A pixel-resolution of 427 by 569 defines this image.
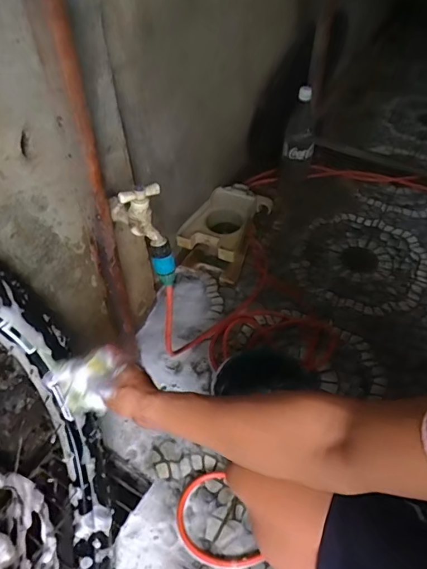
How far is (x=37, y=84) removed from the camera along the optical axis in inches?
20.34

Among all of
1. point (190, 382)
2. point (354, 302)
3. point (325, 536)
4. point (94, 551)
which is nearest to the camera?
point (325, 536)

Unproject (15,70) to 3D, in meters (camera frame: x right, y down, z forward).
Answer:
(-0.227, -0.246, 0.489)

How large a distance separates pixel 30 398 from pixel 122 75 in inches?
22.32

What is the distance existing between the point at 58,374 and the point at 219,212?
66.1 cm

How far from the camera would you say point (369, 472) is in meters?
0.350

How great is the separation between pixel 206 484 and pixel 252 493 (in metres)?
0.297

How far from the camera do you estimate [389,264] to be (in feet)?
3.665

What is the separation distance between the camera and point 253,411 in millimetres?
443

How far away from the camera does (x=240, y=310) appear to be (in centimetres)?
101.3

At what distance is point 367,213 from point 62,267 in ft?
3.022

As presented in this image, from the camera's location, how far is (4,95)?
48.8cm

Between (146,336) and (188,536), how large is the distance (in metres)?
0.429

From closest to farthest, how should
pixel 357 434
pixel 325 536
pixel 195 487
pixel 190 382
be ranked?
pixel 357 434 < pixel 325 536 < pixel 195 487 < pixel 190 382

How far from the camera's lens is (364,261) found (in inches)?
44.40

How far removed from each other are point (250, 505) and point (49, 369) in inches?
13.34

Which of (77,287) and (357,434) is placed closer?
(357,434)

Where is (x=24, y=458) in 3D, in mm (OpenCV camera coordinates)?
(-372, 342, 838)

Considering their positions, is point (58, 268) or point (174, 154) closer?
point (58, 268)

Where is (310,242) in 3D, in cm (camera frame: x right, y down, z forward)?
(27.1, -11.6, 118.8)

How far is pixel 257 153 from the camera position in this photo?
133.8 centimetres

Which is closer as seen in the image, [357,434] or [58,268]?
[357,434]

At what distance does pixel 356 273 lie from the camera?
3.612 ft
